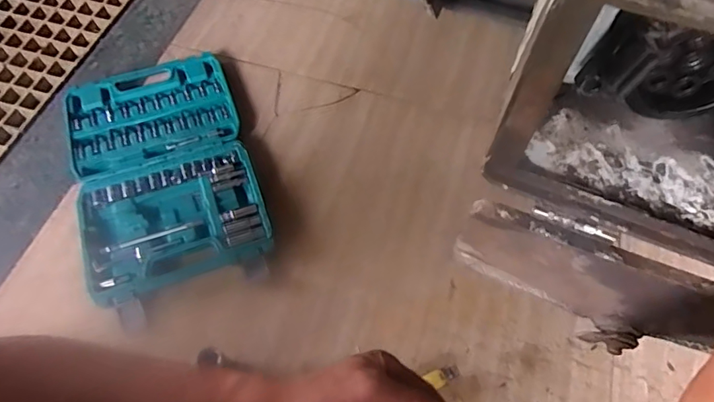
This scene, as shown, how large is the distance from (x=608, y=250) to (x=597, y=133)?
0.066 m

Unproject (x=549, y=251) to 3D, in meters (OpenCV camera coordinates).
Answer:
(0.113, 0.030, 0.283)

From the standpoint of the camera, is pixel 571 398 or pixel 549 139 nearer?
pixel 549 139

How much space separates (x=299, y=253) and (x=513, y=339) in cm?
30.4

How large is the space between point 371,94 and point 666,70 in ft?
2.028

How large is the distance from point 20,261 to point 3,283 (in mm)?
34

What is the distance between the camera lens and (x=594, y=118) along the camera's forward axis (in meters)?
0.275

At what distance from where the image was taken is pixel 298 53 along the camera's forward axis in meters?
0.854

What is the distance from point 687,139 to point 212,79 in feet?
2.272

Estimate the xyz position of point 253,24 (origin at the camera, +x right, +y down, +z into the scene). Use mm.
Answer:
(-186, -320, 886)

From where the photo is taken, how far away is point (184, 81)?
2.602ft

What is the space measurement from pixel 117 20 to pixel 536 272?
0.879 meters

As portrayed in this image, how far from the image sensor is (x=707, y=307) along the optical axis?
26.1 centimetres

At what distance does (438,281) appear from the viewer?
645mm

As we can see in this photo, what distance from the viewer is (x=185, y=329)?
0.608 metres

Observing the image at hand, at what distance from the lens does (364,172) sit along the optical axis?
0.726m

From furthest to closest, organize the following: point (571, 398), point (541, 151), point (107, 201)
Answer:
point (107, 201) → point (571, 398) → point (541, 151)

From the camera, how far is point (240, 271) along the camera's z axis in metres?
0.643

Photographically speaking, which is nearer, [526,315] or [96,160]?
[526,315]

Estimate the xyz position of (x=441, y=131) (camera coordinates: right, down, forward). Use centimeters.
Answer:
(13.1, -10.6, 74.6)

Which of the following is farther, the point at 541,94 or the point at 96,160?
the point at 96,160

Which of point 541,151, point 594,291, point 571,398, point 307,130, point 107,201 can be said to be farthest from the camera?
point 307,130

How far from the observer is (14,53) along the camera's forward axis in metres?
0.854
